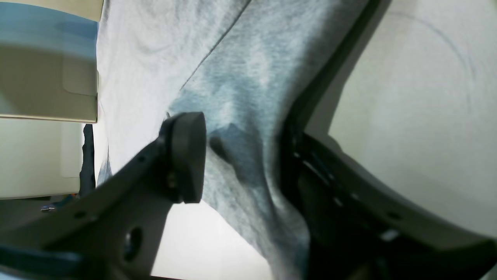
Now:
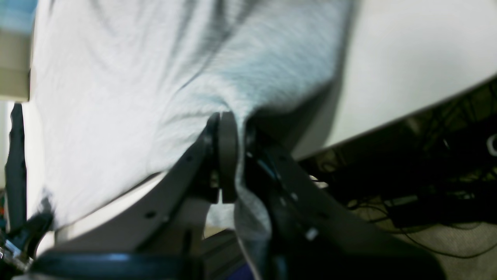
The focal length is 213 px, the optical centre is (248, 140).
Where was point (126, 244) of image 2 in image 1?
on the gripper
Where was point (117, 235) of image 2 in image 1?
on the gripper
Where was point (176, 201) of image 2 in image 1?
on the gripper
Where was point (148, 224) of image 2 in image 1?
on the gripper
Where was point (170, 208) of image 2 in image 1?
on the gripper
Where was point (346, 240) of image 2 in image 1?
on the gripper
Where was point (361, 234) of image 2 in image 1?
on the gripper
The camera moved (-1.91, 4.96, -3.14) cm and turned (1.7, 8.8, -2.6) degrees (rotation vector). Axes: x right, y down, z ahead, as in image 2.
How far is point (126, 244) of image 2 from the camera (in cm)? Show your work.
Match in image 1: it moves with the camera, so can't triangulate
Estimated depth: about 4.7 cm
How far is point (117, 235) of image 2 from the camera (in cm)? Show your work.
Match in image 1: it moves with the camera, so can't triangulate
Estimated depth: about 4.9 cm
